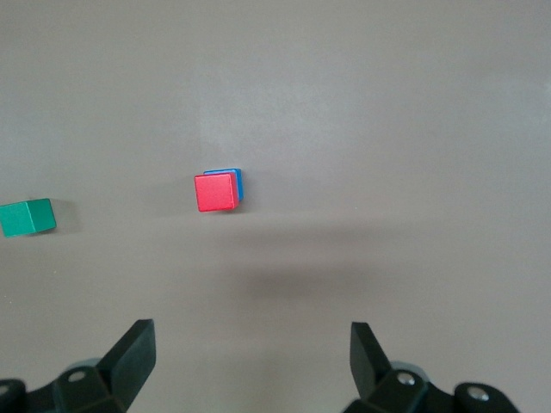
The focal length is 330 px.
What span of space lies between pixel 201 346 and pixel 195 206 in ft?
0.798

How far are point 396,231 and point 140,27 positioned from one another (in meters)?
0.517

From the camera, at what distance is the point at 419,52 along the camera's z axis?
50.8 cm

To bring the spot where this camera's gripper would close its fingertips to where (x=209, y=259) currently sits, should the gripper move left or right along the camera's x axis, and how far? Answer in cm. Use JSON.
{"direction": "left", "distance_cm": 10.3}

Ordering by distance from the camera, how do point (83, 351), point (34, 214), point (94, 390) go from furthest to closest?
point (83, 351) → point (34, 214) → point (94, 390)

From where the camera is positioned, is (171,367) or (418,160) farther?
(171,367)

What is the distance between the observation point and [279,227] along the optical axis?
546 millimetres

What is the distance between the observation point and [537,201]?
53.3 cm

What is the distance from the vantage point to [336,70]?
20.21 inches

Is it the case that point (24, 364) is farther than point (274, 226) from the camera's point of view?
Yes

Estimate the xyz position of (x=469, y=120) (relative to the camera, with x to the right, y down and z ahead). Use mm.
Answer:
(302, -138, 520)

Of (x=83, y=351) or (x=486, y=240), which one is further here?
(x=83, y=351)

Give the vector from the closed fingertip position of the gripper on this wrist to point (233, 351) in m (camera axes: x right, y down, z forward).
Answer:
(-0.065, 0.189, 0.411)

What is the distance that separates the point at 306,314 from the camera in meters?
0.564

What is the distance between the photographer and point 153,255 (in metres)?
0.556

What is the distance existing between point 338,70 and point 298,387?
1.755ft

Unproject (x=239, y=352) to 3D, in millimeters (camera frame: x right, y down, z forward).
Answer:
(-66, 250, 574)

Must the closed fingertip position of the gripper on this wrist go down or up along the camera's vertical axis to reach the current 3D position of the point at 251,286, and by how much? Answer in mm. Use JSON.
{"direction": "down", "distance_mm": 72}

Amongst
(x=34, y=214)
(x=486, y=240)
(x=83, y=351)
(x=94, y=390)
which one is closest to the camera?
(x=94, y=390)

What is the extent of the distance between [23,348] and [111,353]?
0.631 m

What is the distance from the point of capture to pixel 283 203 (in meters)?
0.541

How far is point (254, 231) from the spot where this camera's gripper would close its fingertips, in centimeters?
38.5

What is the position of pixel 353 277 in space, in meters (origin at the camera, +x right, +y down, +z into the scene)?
(0.126, 0.116, 0.554)

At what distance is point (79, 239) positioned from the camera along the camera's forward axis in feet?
1.820

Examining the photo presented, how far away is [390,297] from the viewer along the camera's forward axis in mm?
557

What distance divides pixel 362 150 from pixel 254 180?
0.179 metres
